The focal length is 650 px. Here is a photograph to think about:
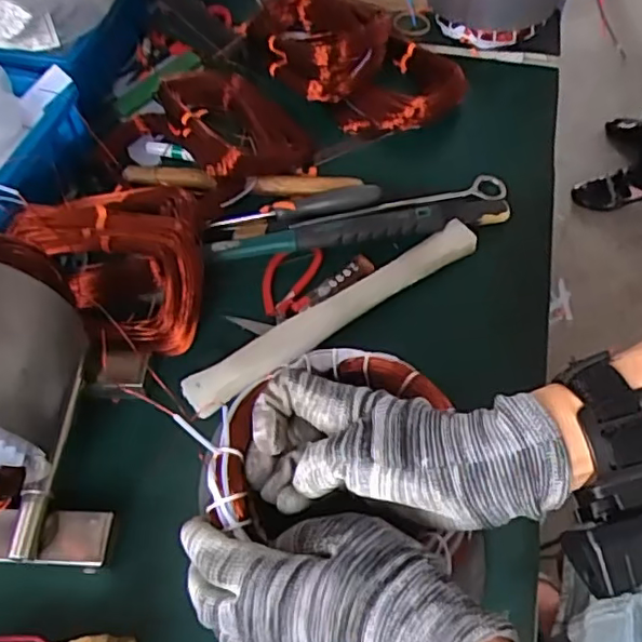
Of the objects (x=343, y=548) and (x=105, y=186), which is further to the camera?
(x=105, y=186)

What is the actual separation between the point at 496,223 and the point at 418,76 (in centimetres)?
20.4

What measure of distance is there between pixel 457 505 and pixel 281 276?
1.132 ft

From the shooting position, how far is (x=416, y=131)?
716 mm

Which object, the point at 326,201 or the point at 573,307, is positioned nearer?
the point at 326,201

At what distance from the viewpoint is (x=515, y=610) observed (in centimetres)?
46.1

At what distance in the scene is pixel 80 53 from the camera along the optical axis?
0.641m

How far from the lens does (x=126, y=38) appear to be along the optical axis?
753 millimetres

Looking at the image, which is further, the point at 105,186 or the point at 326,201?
the point at 105,186

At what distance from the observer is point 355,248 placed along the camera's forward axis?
0.599m

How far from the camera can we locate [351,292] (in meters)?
0.568

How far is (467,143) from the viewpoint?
0.725 meters

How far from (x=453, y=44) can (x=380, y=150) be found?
6.74 inches

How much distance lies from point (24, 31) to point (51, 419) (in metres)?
0.366

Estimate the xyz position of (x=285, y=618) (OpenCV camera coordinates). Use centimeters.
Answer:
(-1.5, 12.9, 28.1)

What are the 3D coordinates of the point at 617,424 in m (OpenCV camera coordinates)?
(0.124, 0.043, 0.270)

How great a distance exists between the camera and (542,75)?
2.455 feet

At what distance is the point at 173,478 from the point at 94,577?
88 mm

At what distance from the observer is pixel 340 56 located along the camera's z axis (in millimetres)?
684

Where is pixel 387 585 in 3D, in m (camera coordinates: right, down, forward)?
(0.028, 0.111, 0.272)

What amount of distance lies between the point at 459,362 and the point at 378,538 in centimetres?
32.5

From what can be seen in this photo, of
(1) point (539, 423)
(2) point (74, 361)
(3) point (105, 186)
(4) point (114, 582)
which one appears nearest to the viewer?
(1) point (539, 423)

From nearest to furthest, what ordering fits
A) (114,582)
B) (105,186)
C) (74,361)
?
1. (114,582)
2. (74,361)
3. (105,186)
